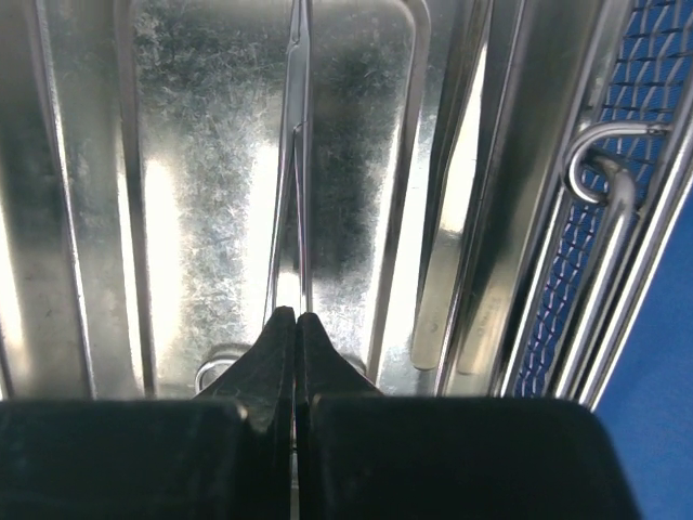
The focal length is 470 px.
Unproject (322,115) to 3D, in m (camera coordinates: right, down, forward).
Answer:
(-0.008, -0.045, 0.147)

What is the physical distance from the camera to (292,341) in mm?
111

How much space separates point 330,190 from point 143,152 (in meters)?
0.064

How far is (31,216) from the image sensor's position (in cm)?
14.5

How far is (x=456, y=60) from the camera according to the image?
142 millimetres

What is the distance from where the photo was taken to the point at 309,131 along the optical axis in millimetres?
149

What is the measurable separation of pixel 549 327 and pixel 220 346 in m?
0.118

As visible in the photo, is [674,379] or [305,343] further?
[674,379]

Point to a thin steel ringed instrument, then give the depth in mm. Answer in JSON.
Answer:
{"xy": [296, 163], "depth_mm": 152}

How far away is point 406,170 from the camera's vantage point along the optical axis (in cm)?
15.4

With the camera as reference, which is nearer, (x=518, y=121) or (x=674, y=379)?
(x=518, y=121)

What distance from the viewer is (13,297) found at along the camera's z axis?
140mm

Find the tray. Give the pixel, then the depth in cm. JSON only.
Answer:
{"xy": [198, 163], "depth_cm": 15.2}

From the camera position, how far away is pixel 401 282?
169 millimetres

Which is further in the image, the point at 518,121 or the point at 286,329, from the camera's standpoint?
the point at 518,121

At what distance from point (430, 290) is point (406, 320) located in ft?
0.048

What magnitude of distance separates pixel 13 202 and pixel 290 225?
8.8 cm

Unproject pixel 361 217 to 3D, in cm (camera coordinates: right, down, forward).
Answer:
(0.5, -1.4, 16.0)

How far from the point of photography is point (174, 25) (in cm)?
13.7
